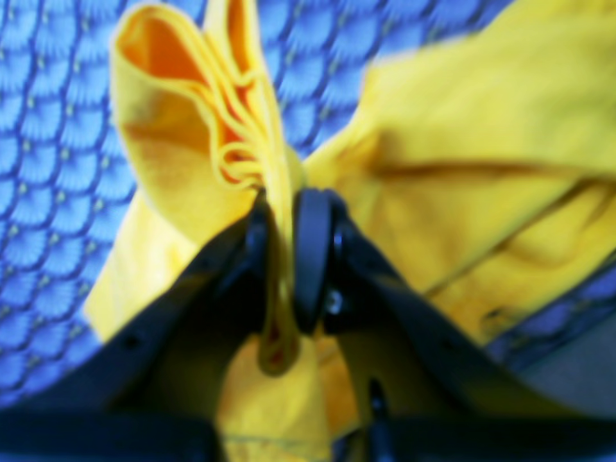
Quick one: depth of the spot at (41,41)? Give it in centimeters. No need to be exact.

21 cm

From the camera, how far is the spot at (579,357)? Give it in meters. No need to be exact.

0.20 m

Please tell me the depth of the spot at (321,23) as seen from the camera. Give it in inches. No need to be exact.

8 in

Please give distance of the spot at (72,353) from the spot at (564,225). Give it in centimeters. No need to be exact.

30 cm

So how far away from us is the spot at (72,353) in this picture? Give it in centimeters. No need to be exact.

22 cm

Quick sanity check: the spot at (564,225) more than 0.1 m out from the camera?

Yes

